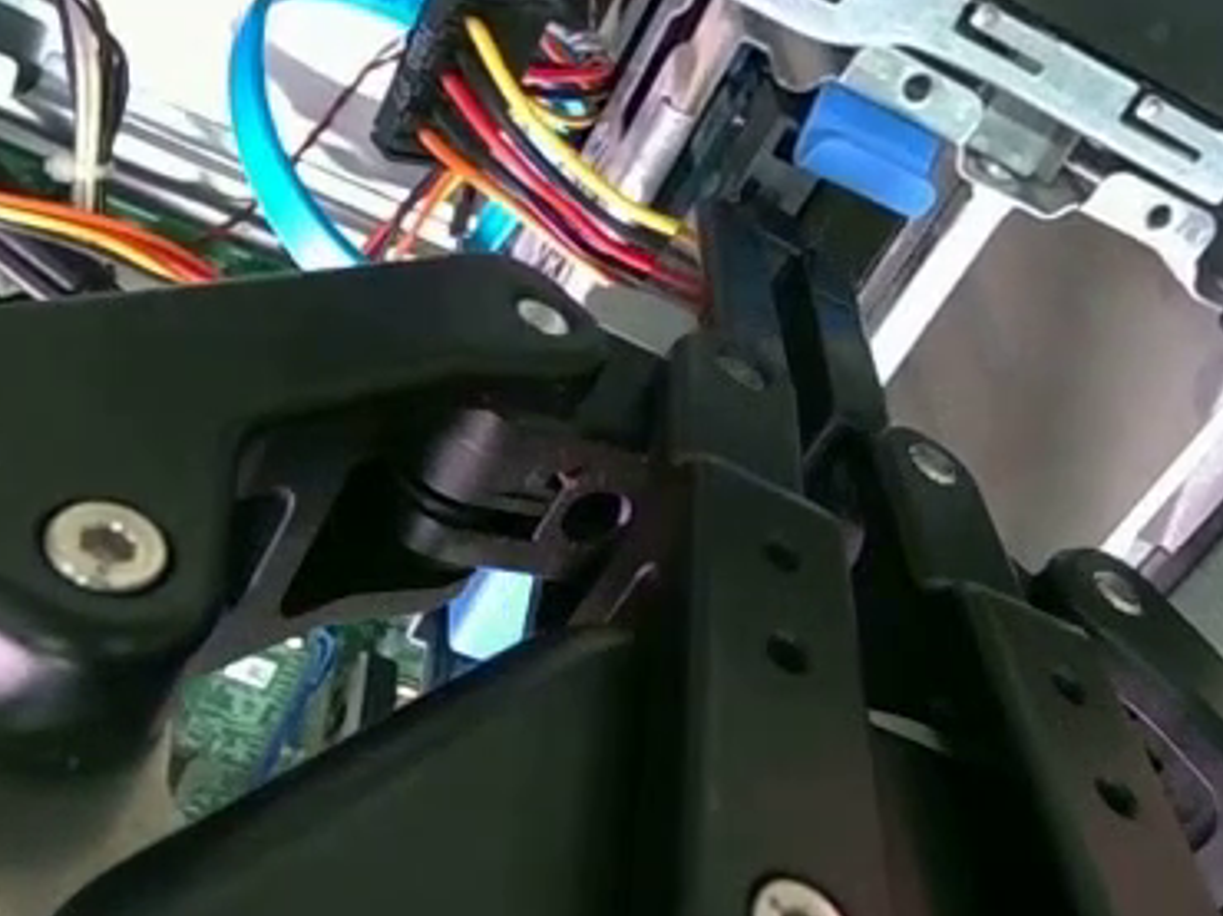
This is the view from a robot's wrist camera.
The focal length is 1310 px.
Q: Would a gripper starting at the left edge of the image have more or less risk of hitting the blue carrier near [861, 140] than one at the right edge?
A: Less
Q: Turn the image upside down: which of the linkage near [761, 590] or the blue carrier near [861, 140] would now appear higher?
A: The linkage
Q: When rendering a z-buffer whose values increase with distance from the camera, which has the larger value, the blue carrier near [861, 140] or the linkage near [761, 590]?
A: The blue carrier
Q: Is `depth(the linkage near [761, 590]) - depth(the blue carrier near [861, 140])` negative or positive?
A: Negative
